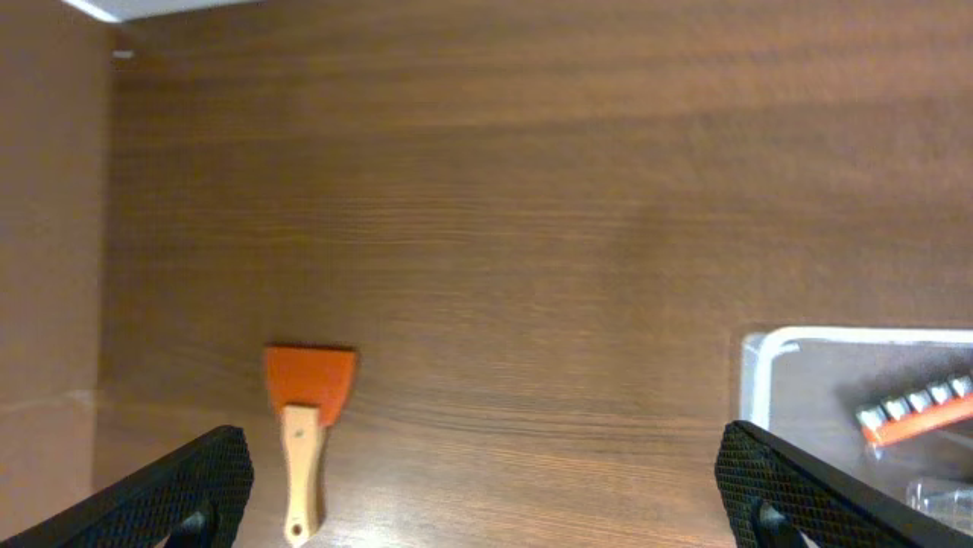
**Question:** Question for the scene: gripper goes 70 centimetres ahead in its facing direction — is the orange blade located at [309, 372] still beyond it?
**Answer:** nope

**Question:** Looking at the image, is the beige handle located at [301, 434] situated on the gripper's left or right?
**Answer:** left

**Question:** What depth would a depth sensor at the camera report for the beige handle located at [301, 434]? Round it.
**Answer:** approx. 45 centimetres

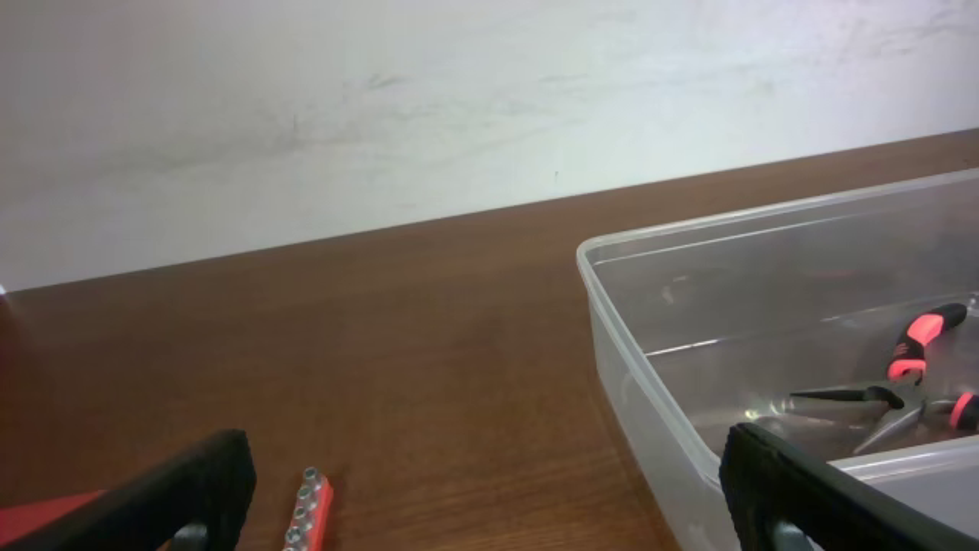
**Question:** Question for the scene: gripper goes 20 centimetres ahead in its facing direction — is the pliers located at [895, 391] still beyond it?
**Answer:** nope

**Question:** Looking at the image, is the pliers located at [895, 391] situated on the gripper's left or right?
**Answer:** right

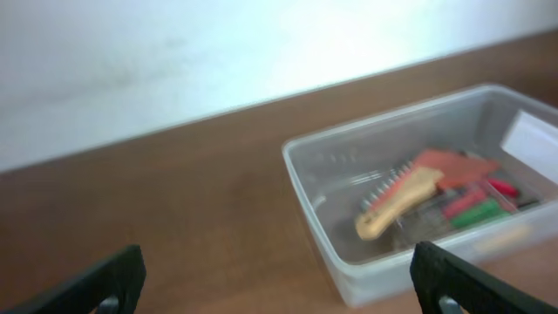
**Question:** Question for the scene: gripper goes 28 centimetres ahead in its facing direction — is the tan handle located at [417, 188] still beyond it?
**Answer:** nope

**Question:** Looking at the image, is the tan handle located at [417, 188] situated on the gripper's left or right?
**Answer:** right

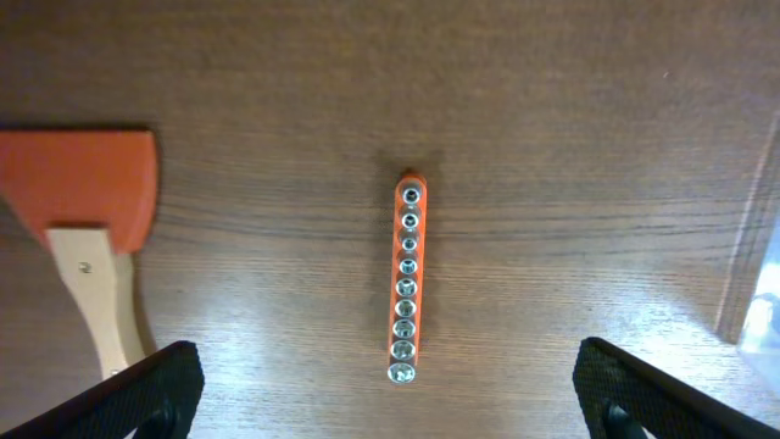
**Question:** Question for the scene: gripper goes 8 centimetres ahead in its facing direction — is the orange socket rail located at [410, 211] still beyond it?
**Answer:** yep

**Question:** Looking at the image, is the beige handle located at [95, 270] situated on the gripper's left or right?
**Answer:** left

